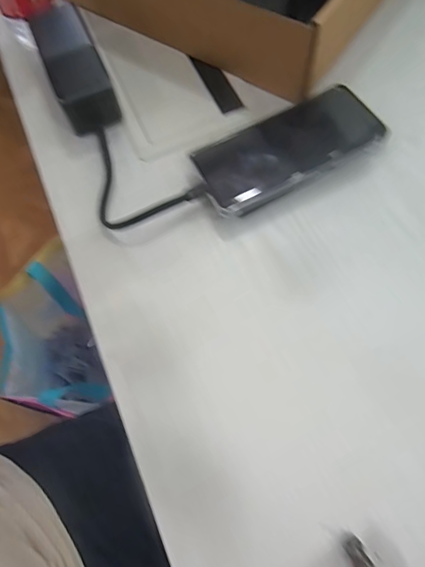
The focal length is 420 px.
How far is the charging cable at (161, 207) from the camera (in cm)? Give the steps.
Endpoints: (102, 190), (206, 190)
Physical span ~ 9.3 cm
Span in pixels = 206 - 102 = 104 px
Depth = focal length * physical span / span in pixels = 420 * 9.3 / 104 = 37.6 cm
